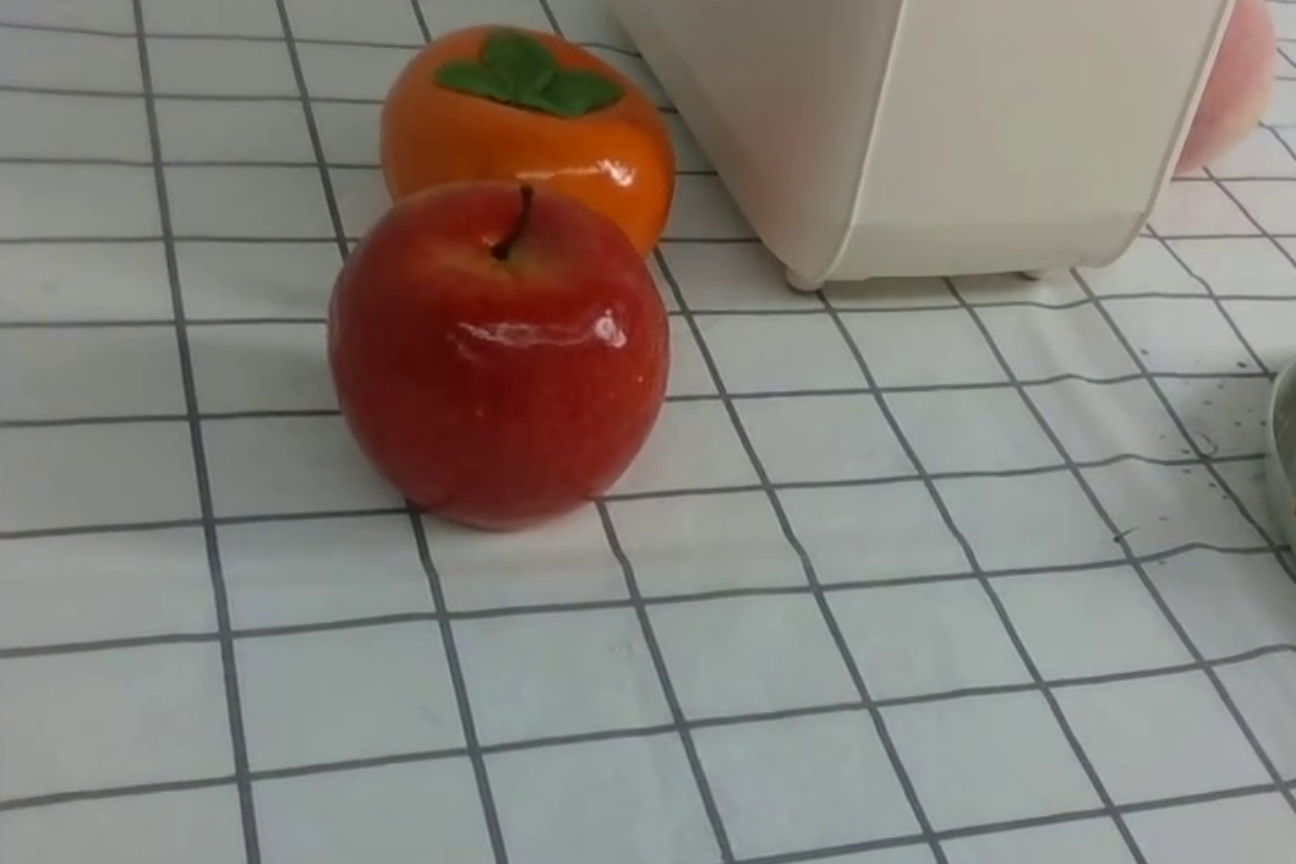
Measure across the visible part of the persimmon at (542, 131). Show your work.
Actual span ~ 8.1 cm
Endpoints: (387, 97), (674, 161)
Span in the image = sqrt((674 - 387)**2 + (161 - 97)**2) = 294 px
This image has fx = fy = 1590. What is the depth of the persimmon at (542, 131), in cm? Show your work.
Distance from the camera = focal length * actual span / span in the image = 1590 * 8.1 / 294 = 43.8 cm
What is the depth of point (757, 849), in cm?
34.6
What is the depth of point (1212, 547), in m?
0.46
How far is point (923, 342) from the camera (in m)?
0.50
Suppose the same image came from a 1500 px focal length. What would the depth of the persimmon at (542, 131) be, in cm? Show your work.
Distance from the camera = focal length * actual span / span in the image = 1500 * 8.1 / 294 = 41.3 cm
